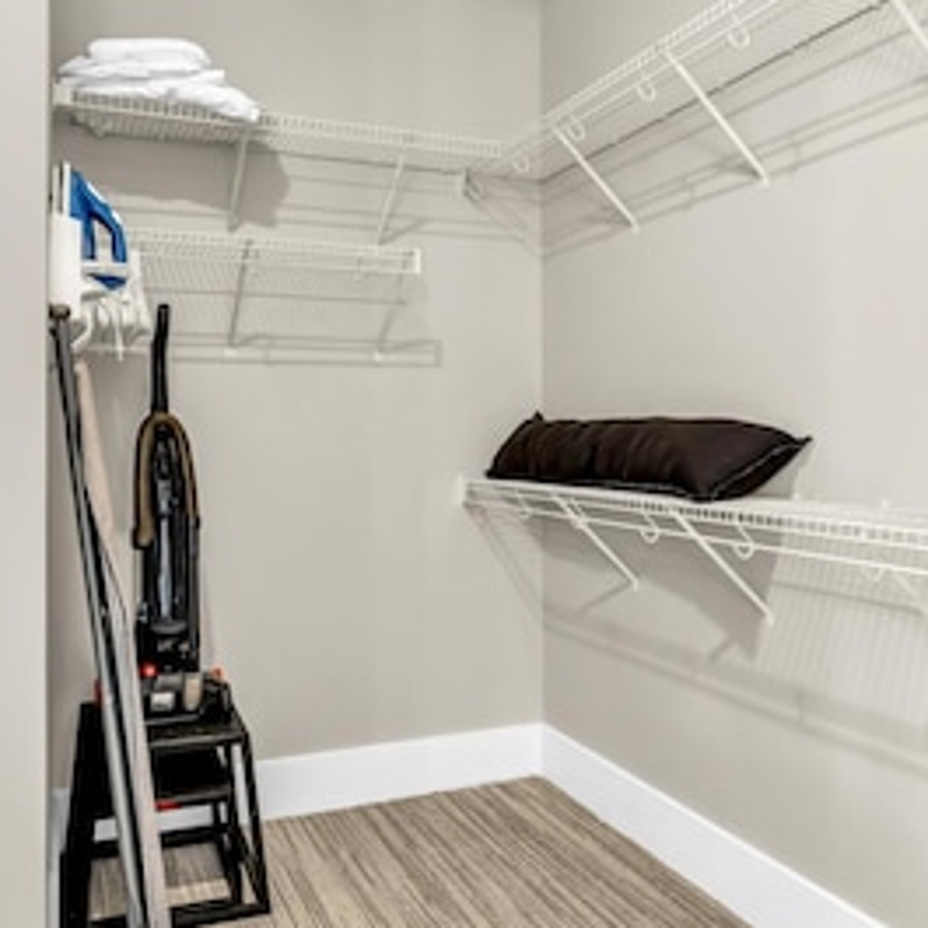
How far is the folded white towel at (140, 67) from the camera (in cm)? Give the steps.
Edges: (58, 70), (220, 71)
Real size ≈ 37.7 cm
Size in the image = √((220 - 58)² + (71 - 70)²) = 162 px
Focal length ≈ 920 px
Distance = focal length · real size / size in the image = 920 · 37.7 / 162 = 214.1 cm
